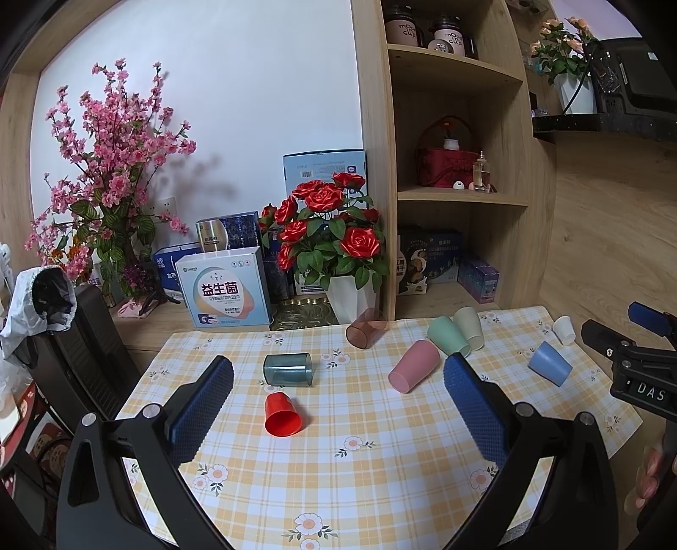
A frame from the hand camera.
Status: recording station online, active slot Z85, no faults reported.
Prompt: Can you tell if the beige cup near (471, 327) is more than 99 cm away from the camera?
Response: No.

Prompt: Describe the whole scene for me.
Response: A table with a checked, floral cloth has several cups lying on it, and dark gripper jaws reach in from the bottom. Behind it are pink blossoms, a pot of roses, some boxes and a wooden shelf unit. Part of another gripper-like device and someone's fingers show at the right edge.

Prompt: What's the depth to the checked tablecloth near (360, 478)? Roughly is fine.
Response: 32 cm.

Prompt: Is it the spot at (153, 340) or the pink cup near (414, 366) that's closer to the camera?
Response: The pink cup near (414, 366).

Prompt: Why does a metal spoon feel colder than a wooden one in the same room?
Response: Metal conducts heat away from your hand faster than wood does.

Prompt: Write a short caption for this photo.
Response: Colourful cups lie scattered over a checked tablecloth, with bright flowers behind them.

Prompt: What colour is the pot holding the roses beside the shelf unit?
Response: The pot is white.

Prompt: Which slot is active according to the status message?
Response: Slot Z85.

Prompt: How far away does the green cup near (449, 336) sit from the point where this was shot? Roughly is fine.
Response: 55 cm.

